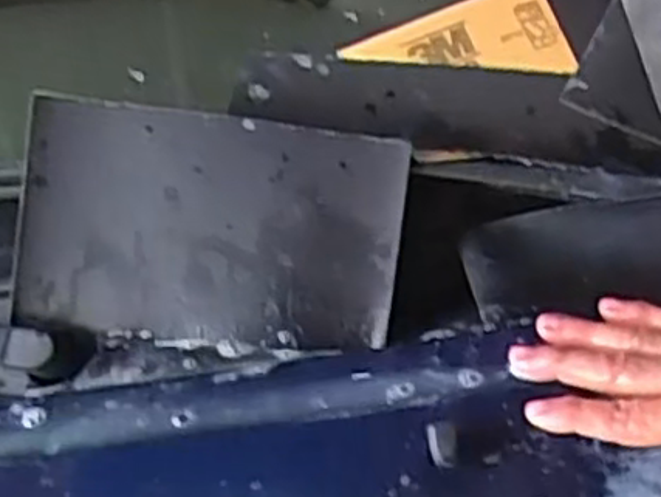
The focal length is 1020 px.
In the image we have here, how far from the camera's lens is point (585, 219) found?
61.6cm

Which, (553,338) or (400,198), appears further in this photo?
(400,198)

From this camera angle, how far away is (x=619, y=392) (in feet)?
1.666

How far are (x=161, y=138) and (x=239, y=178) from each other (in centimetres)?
5.7

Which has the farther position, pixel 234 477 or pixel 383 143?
pixel 383 143

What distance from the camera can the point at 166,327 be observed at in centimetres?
64.5

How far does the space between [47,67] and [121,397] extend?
497 mm

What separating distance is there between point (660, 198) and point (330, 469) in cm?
25.9

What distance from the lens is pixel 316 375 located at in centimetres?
56.0

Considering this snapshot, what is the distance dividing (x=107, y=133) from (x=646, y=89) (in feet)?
1.131

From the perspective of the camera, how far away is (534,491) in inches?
19.41

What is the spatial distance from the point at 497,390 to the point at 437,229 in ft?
0.425

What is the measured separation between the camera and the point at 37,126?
26.91 inches

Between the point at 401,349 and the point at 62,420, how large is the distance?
18.5 centimetres

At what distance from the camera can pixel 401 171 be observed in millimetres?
627

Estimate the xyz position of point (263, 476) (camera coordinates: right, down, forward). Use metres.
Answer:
(-0.033, 0.115, 0.522)

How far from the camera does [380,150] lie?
2.084 feet

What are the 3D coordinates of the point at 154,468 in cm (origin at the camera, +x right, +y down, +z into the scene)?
(-8.9, 11.3, 53.7)

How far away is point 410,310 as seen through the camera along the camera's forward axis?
61.0 centimetres

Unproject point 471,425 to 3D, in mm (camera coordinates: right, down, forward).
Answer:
(72, 91, 516)
